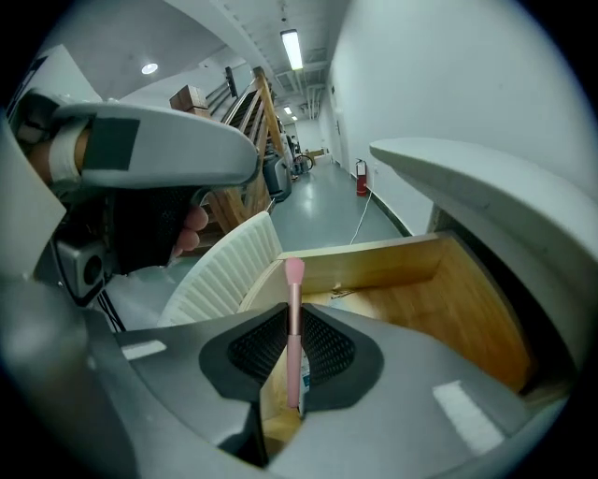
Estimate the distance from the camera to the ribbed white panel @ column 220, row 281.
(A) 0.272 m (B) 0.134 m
(B)
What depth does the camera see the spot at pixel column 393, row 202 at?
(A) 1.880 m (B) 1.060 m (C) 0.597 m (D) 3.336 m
(B)
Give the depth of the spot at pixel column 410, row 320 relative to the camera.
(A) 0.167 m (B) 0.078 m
(A)
